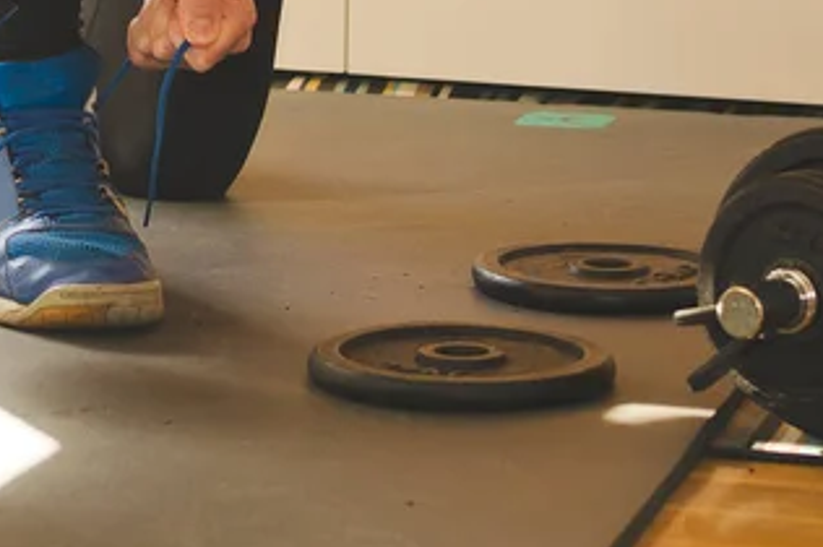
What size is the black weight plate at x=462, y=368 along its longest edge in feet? It's about 0.6 feet long.
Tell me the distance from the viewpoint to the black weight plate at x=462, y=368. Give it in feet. Estimated at 7.5 feet.
